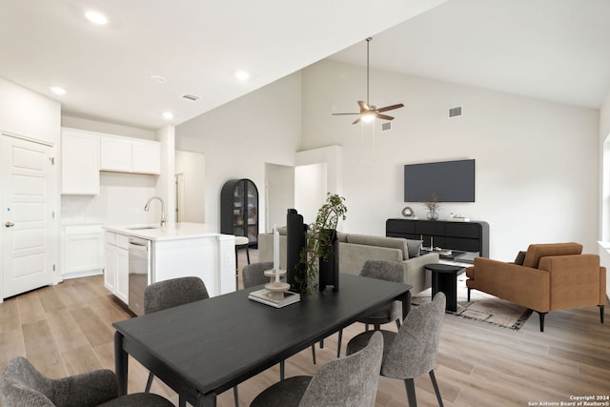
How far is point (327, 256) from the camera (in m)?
1.81
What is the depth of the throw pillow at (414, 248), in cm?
382.2
